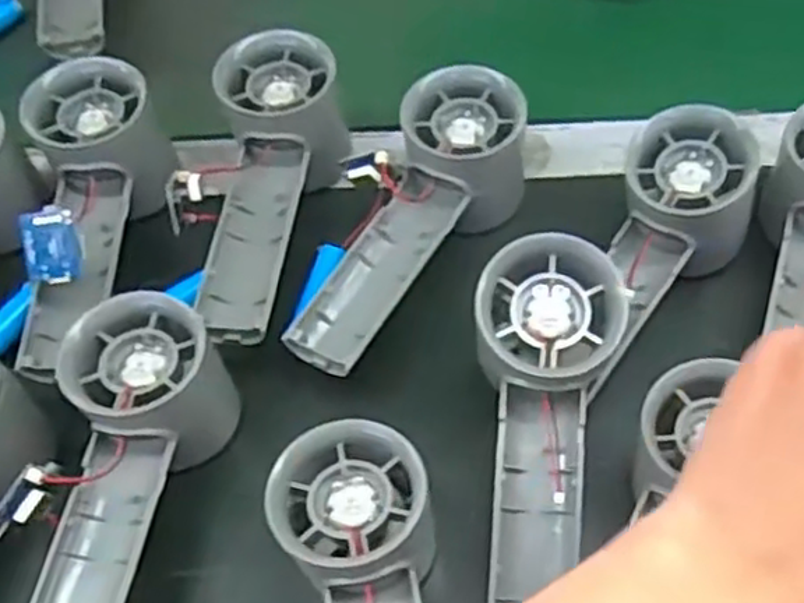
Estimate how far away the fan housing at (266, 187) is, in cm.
41.9
